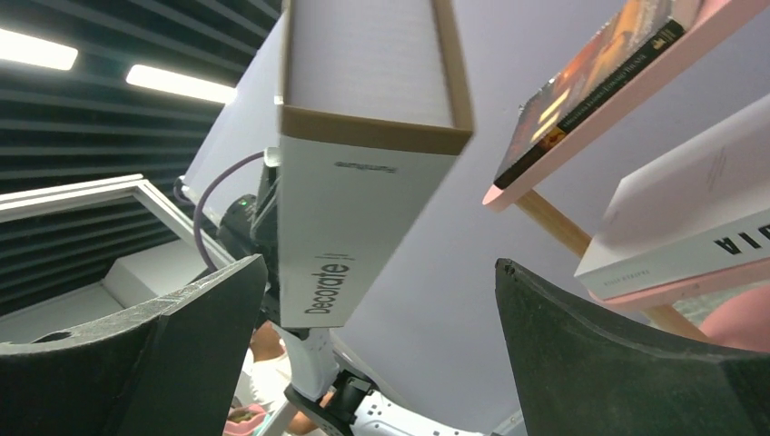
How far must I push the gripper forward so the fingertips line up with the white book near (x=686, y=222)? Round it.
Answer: 5 inches.
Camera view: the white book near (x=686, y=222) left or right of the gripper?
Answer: Looks like right.
